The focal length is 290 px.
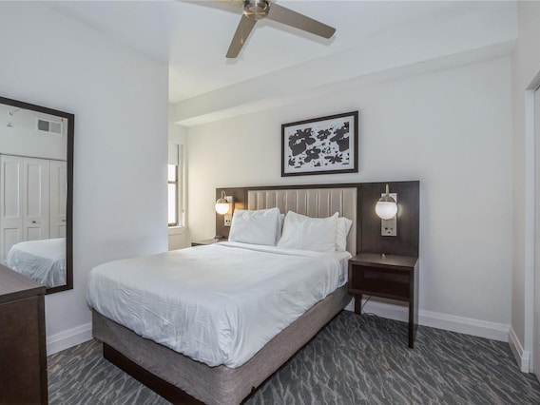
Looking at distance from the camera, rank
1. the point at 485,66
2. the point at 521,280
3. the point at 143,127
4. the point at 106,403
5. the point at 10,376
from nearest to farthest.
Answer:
the point at 10,376, the point at 106,403, the point at 521,280, the point at 485,66, the point at 143,127

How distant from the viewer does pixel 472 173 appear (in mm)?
2822

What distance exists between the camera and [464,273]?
286 centimetres

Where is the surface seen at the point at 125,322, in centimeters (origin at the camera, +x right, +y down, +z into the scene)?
(-101, 84, 204)

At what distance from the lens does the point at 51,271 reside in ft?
8.44

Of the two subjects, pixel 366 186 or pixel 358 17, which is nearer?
pixel 358 17

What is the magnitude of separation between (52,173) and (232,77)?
2402 mm

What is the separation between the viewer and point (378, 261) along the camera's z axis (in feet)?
9.01

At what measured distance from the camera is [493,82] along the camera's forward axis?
2.72m

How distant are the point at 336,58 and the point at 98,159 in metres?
2.75

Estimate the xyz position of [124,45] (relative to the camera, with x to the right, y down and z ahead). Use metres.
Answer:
(-1.56, -1.69, 3.12)

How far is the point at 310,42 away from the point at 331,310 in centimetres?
276

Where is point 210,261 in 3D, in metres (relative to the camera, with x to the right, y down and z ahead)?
(-0.53, 0.54, 2.61)

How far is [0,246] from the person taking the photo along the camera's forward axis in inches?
89.7

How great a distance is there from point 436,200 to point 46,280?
3.78 meters

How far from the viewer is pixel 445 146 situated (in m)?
2.95

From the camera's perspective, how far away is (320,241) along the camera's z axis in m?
3.19

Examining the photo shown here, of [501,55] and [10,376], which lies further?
[501,55]

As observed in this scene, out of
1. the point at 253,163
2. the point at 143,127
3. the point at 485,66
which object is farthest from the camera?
the point at 253,163

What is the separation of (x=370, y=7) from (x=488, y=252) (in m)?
2.51

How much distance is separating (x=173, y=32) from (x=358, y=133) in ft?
7.47

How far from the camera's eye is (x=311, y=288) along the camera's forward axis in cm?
237

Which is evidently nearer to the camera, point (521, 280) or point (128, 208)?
point (521, 280)
